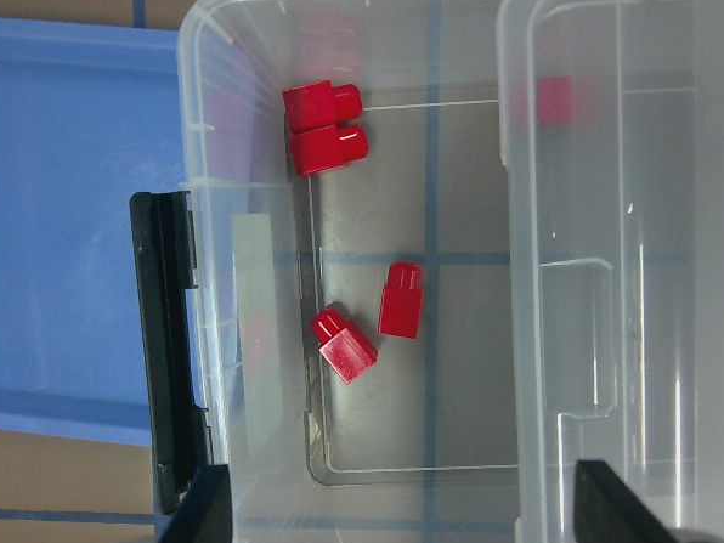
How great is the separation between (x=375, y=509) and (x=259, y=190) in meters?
0.298

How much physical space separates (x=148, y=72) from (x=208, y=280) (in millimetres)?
240

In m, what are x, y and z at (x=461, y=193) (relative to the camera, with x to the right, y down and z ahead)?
(0.081, -0.063, 0.460)

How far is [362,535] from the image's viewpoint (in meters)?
0.496

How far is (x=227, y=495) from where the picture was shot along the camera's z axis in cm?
14.2

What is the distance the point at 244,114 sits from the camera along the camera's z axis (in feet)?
1.180

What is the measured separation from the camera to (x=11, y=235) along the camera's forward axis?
1.567ft

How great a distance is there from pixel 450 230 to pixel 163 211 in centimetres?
24.0

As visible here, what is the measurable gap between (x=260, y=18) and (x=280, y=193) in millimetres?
143

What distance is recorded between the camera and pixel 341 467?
49.0cm

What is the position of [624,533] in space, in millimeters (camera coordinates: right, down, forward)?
(55, 55, 117)

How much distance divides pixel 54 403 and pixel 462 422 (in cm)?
35.4

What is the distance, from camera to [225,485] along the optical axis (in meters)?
0.140

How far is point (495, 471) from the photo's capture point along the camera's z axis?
1.594 feet

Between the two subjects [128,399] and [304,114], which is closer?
[304,114]

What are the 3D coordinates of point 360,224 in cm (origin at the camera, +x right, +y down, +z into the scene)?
(-0.2, -3.9, 46.5)

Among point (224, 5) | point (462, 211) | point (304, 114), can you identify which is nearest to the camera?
point (224, 5)

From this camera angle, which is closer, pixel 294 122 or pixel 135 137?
pixel 294 122

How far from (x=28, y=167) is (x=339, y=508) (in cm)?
39.5

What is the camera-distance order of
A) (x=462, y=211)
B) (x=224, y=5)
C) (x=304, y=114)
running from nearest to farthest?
(x=224, y=5) < (x=304, y=114) < (x=462, y=211)

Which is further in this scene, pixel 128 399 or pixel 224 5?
pixel 128 399

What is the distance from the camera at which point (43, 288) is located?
482 mm

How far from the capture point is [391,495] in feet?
1.611
